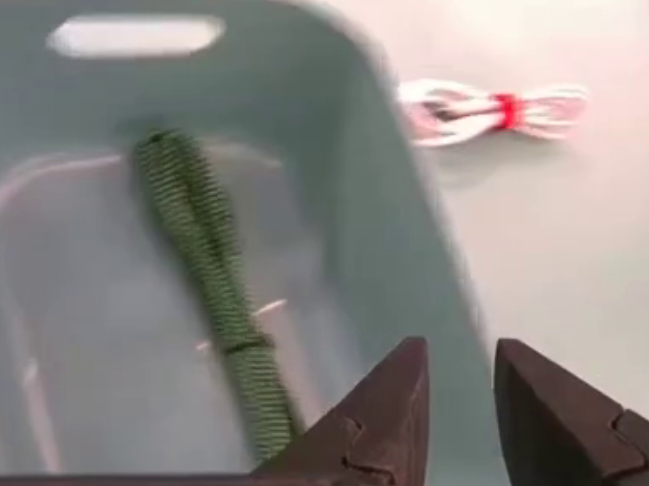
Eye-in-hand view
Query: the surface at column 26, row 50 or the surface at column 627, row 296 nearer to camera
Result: The surface at column 26, row 50
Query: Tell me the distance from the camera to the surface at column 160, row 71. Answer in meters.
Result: About 0.205 meters
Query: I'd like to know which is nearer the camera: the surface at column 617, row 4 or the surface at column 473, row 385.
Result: The surface at column 473, row 385
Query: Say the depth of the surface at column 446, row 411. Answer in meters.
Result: About 0.207 meters
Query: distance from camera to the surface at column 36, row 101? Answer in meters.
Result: About 0.201 meters
